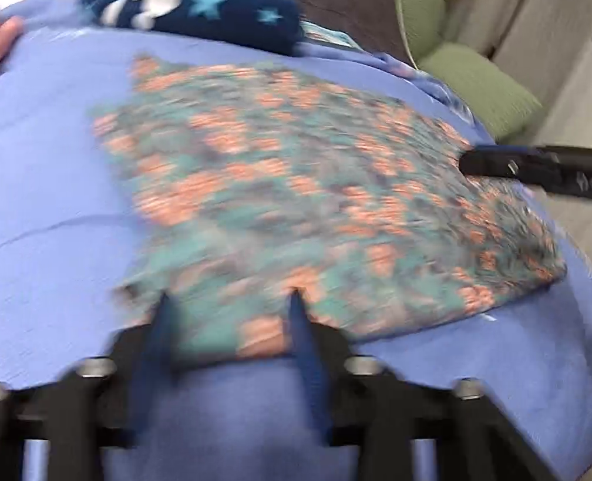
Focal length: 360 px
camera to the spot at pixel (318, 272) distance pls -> approx. 0.170 m
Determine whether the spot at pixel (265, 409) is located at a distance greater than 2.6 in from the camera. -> yes
